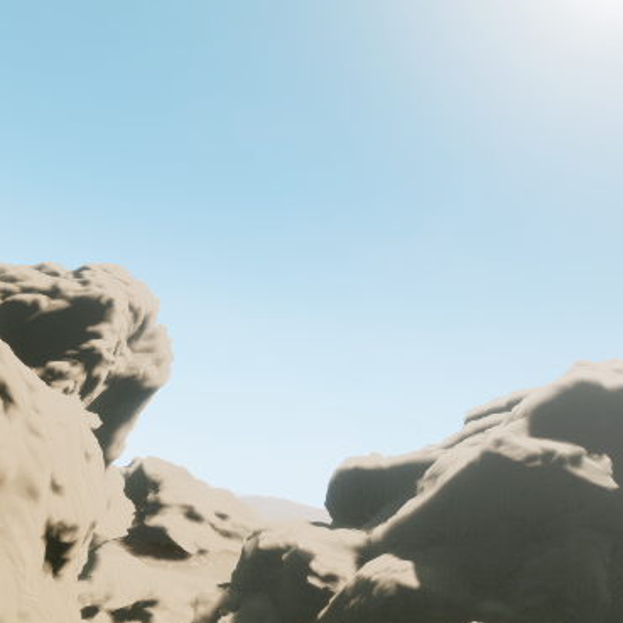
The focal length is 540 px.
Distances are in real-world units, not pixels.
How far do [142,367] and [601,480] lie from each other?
175ft

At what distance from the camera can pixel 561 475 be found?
6138cm

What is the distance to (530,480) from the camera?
6194 cm

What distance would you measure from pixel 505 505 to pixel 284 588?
2949 centimetres

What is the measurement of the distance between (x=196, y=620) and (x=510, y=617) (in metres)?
38.5

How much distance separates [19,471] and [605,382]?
240 feet

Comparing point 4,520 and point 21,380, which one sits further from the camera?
point 21,380

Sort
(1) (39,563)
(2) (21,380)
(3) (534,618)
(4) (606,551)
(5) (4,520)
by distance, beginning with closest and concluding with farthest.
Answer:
1. (5) (4,520)
2. (1) (39,563)
3. (2) (21,380)
4. (3) (534,618)
5. (4) (606,551)

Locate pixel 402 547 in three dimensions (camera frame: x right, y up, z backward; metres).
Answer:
(10.49, -28.40, -63.59)

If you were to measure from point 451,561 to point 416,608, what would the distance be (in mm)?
8270

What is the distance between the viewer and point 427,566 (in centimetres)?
5846

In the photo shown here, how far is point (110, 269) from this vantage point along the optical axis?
64.9 metres

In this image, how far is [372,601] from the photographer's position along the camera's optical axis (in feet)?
177

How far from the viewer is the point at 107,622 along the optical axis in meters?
65.4

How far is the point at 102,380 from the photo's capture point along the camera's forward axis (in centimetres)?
5485

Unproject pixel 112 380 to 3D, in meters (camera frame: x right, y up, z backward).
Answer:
(-24.04, -8.48, -61.53)

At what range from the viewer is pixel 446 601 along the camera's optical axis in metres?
53.8

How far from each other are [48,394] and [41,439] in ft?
15.4

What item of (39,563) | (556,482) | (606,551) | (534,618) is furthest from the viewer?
(556,482)

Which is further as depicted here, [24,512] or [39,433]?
[39,433]

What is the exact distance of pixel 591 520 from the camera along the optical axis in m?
60.7

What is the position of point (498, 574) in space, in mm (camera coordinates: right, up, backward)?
(19569, -28369, -58050)

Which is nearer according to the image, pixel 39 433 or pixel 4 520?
pixel 4 520
